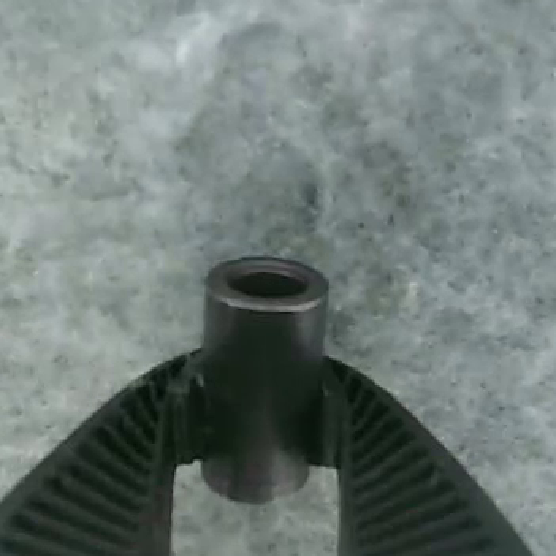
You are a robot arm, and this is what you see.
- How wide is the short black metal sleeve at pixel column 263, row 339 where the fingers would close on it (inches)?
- Around 0.8 inches
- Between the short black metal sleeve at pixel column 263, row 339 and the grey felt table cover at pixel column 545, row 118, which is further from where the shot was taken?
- The grey felt table cover
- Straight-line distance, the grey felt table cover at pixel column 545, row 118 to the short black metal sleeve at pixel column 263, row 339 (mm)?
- Around 65 millimetres
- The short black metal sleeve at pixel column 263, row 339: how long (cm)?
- Around 3.8 centimetres
